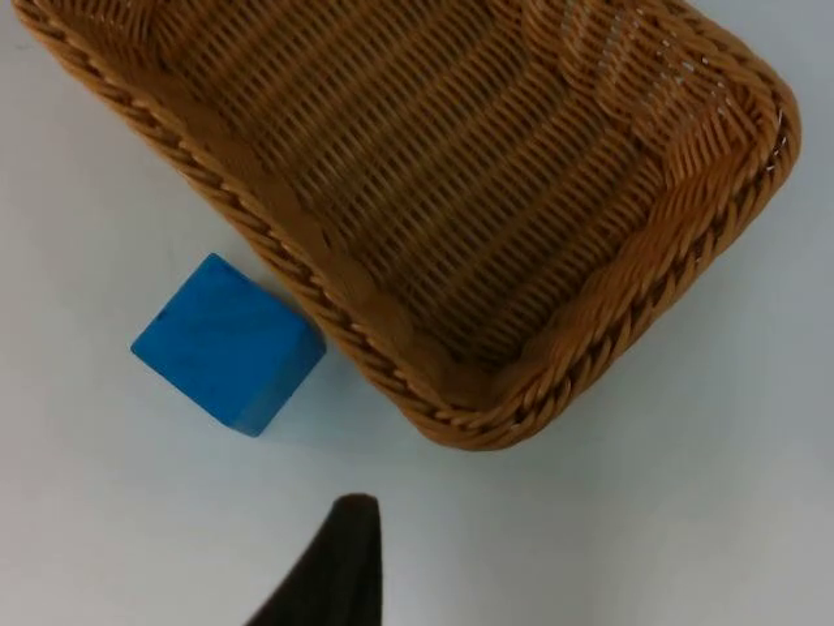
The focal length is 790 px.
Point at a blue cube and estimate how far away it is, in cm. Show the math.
Location: (224, 342)
Edge pixels: (172, 300), (291, 393)
Size in the image = √((291 − 172)² + (393 − 300)²) = 151 px
Real size ≈ 6.2 cm
Distance from the camera = focal length × real size / size in the image = 790 × 6.2 / 151 = 32.4 cm
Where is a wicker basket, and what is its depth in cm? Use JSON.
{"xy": [485, 185], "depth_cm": 34.9}
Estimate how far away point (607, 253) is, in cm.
34.1
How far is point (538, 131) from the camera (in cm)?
35.4
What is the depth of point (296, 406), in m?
0.344
